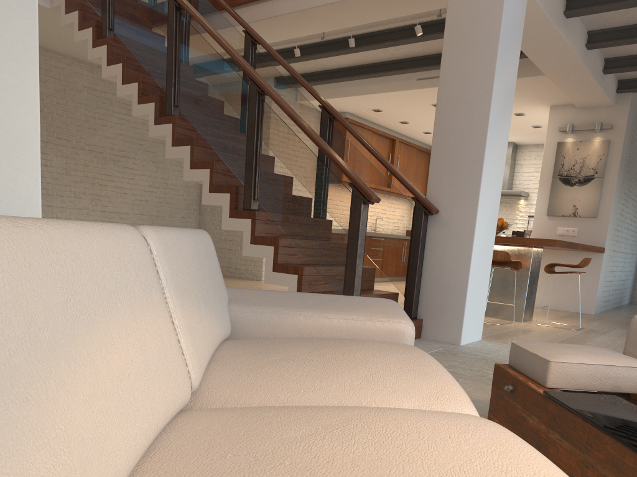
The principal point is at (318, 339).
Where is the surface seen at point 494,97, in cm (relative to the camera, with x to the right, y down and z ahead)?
(129, -178, 399)

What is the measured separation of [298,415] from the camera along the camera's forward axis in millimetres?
1042

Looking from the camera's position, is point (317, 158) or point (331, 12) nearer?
point (317, 158)

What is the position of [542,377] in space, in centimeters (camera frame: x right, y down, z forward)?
(79, 14, 192)

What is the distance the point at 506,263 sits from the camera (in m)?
5.91

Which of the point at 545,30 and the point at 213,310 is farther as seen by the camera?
the point at 545,30

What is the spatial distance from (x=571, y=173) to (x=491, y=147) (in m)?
4.10

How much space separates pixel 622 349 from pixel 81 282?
4970mm

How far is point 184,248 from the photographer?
144 centimetres

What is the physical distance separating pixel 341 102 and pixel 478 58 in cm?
464

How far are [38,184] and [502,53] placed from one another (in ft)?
11.9

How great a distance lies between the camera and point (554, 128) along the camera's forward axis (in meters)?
7.57

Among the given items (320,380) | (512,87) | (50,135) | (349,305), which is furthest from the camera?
(50,135)

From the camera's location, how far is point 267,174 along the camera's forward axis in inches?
161

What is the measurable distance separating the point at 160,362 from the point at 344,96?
312 inches

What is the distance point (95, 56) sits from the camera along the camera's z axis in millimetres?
5203

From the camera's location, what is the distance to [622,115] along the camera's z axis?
7060 millimetres

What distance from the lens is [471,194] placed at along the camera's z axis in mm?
4132

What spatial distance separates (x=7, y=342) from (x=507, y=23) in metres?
4.47

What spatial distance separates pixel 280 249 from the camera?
4064 mm

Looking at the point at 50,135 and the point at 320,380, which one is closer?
the point at 320,380

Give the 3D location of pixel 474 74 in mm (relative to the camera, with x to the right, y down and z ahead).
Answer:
(1161, -1967, 4026)

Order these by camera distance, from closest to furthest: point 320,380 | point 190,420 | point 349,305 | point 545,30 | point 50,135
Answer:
point 190,420 < point 320,380 < point 349,305 < point 545,30 < point 50,135
